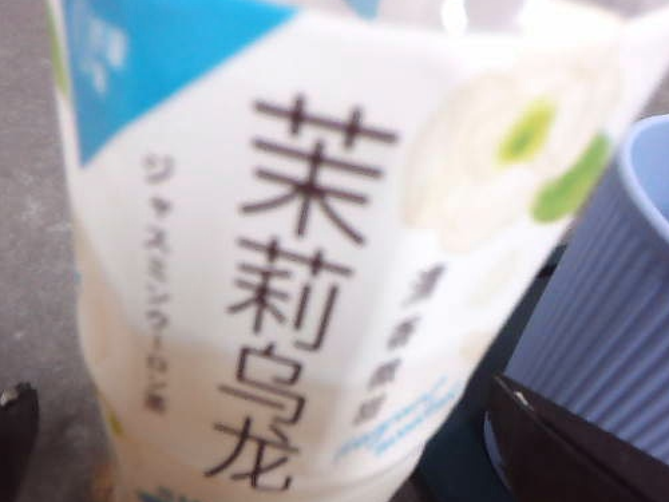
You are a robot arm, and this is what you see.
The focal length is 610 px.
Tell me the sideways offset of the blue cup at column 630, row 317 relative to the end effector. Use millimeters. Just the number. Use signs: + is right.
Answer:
82
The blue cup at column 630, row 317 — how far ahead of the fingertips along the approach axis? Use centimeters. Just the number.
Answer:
2.0
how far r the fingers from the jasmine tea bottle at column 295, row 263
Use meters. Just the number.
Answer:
0.067
